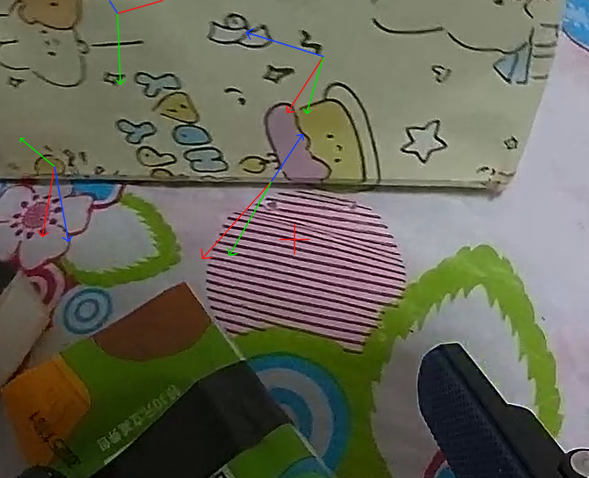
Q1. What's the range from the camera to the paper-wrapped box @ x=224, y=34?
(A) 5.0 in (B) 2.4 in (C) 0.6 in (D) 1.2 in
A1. A

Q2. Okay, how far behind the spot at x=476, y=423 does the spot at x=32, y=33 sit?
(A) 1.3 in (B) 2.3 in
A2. A

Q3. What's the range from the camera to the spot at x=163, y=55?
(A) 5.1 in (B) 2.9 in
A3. A

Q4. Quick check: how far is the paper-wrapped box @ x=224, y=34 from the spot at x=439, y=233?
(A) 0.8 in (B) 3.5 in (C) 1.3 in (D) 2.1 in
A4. B

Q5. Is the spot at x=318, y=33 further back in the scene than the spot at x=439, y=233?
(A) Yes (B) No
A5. B

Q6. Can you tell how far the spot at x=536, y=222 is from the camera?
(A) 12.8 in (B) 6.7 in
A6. B

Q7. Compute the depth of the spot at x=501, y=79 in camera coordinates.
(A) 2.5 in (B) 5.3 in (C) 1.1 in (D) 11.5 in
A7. B

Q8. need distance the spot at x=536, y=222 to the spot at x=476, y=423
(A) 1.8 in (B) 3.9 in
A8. B

